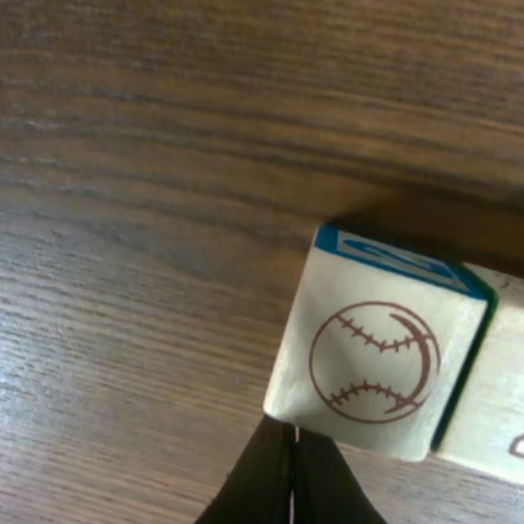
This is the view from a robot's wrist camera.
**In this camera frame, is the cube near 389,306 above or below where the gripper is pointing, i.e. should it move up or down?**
Up.

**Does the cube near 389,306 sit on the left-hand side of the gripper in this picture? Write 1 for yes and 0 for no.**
0

